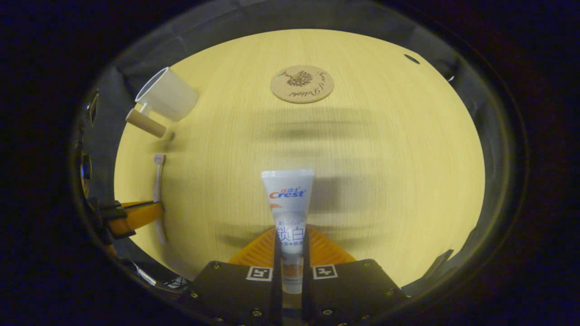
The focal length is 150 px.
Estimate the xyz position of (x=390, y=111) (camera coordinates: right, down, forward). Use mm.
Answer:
(135, -86, 149)

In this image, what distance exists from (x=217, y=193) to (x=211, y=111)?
0.433 feet

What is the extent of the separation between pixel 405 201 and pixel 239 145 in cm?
21.0

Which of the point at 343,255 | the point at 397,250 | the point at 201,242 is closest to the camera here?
the point at 343,255

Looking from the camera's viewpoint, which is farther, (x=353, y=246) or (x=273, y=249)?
(x=353, y=246)

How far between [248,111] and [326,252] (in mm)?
189

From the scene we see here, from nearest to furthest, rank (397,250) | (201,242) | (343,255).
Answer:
1. (343,255)
2. (397,250)
3. (201,242)

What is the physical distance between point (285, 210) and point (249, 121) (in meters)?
0.125

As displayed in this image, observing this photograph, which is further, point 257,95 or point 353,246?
point 257,95

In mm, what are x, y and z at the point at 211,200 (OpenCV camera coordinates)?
(-93, 45, 150)

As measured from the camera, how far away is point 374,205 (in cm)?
13.3

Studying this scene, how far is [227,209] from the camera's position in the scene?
147 millimetres

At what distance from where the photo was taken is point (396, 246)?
11.8 centimetres

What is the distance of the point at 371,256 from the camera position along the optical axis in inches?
4.76

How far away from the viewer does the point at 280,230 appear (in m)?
0.116

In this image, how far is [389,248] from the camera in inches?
4.70

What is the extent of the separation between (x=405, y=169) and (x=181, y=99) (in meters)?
0.321

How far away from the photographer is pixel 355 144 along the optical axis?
147 mm

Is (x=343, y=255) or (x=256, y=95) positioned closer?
(x=343, y=255)

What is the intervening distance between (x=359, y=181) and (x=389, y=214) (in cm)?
6.0

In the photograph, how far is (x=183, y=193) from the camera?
6.15 inches

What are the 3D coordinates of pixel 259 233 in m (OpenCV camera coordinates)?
(-0.033, 0.082, 0.140)

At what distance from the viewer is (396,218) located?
0.414 ft
